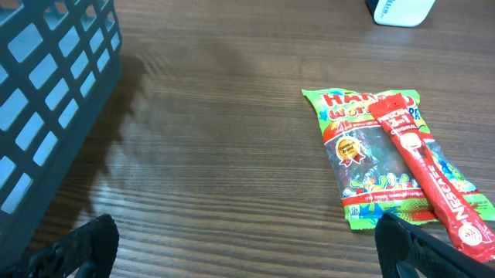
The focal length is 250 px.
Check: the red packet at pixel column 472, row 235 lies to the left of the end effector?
no

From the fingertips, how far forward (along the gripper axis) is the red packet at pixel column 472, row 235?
about 0.071 m

